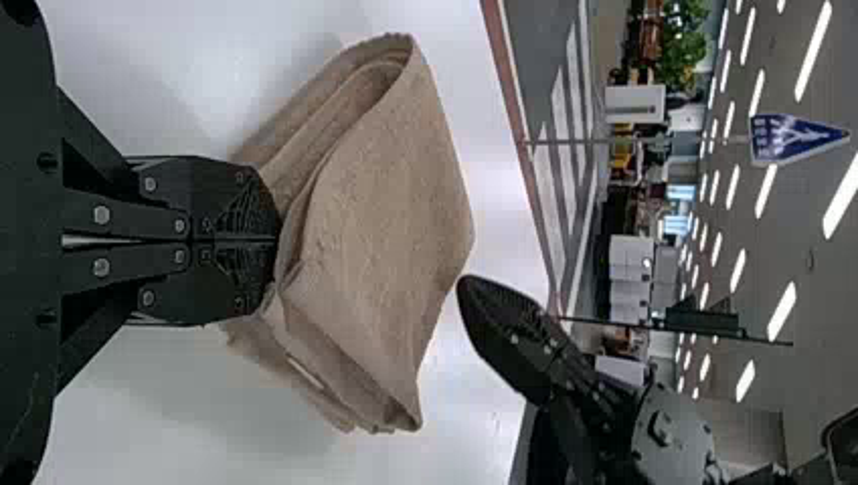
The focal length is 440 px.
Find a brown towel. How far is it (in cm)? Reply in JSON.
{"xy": [353, 154], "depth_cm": 22.0}
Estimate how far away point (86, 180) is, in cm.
12.0
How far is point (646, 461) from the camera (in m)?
0.23
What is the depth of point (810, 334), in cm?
459.7
